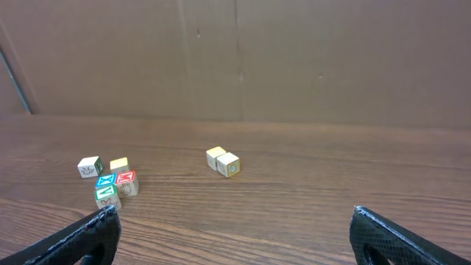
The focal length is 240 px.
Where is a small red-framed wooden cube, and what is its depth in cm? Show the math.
Location: (126, 184)
Edges: (124, 172), (128, 196)
Apparent size = √((128 - 124)² + (196 - 172)²) = 24 px
True size ≈ 3.9 cm
Depth = focal length × true size / apparent size = 240 × 3.9 / 24 = 39.0 cm
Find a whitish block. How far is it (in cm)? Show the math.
Location: (228, 160)
Edges: (228, 152), (228, 177)
Apparent size = 177 - 152 = 25 px
True size ≈ 4.4 cm
Depth = focal length × true size / apparent size = 240 × 4.4 / 25 = 42.2 cm
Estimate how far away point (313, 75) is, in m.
0.566
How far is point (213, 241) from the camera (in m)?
0.308
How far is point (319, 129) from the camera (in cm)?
57.2
